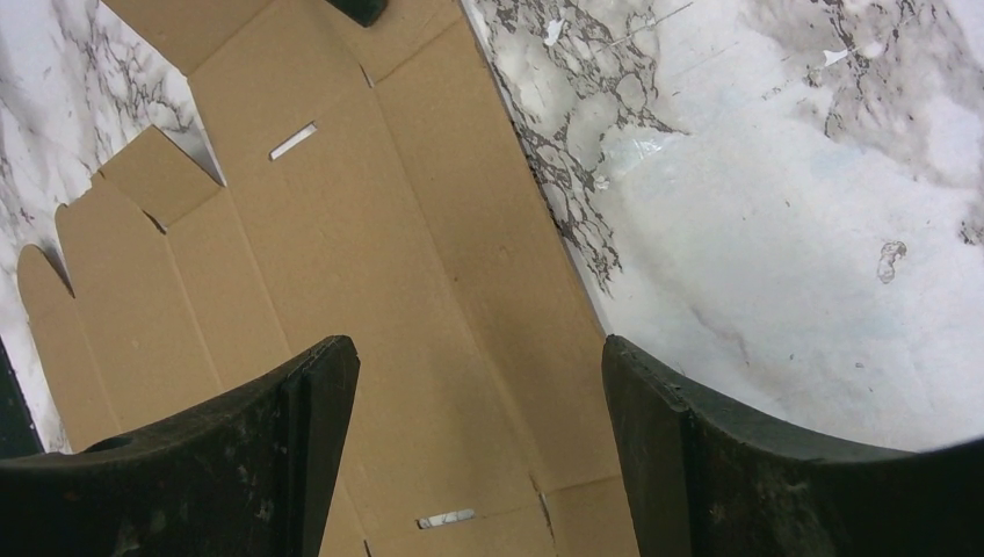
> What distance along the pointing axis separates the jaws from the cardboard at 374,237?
0.068 m.
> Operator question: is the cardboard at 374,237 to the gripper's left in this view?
Yep.
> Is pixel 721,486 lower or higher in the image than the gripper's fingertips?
Lower.
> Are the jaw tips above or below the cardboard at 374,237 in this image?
Below.
